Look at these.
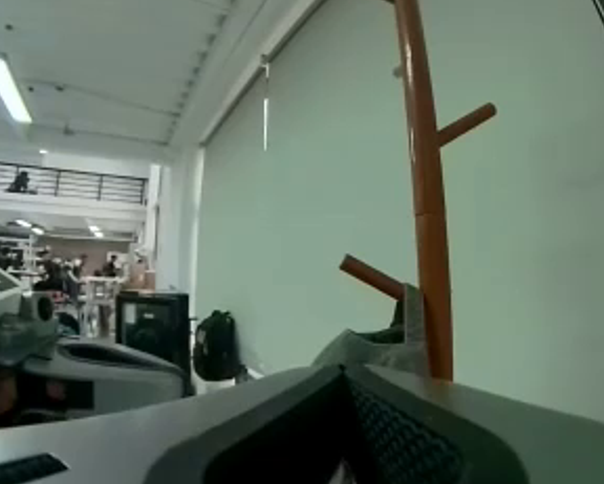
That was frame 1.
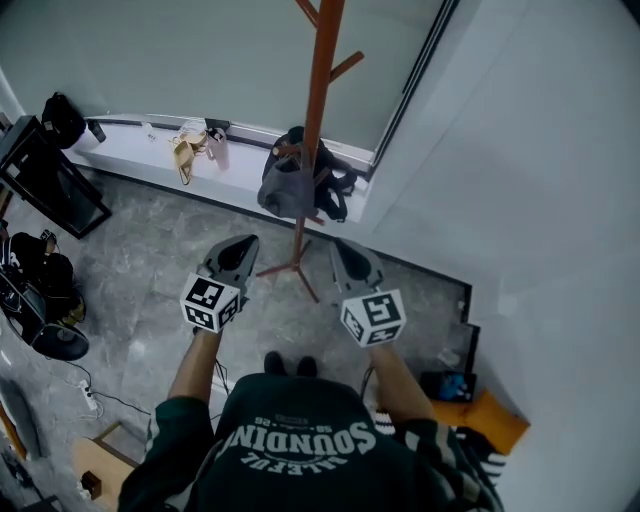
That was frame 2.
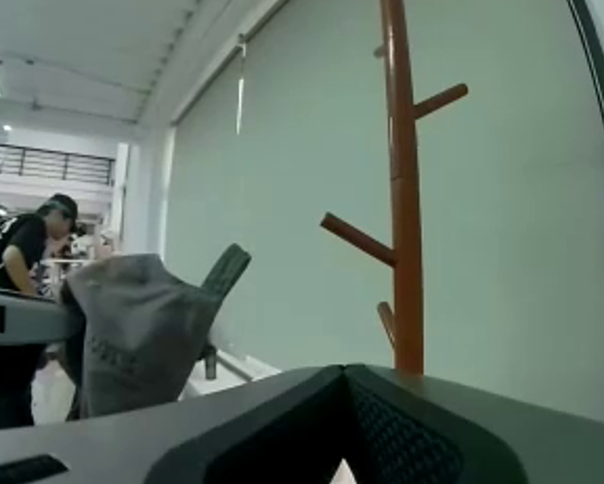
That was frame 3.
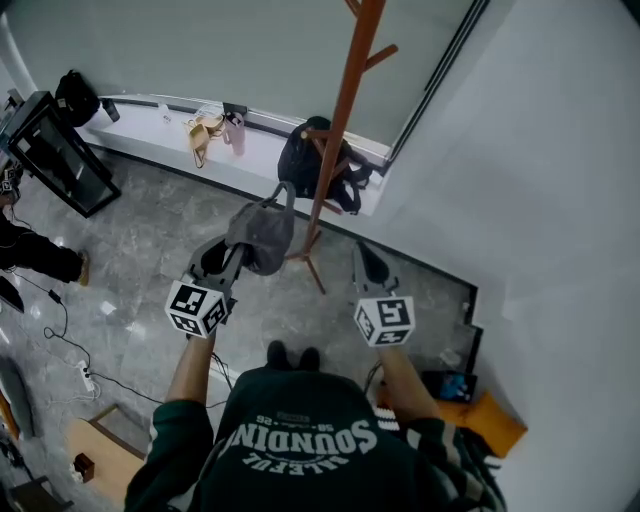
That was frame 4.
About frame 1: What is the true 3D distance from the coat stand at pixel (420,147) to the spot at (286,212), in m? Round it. 1.2 meters
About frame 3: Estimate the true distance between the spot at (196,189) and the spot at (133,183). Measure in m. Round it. 1.7 meters
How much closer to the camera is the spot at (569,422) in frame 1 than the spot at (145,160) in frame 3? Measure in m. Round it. 3.1 meters
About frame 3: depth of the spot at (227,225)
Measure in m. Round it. 1.8 meters
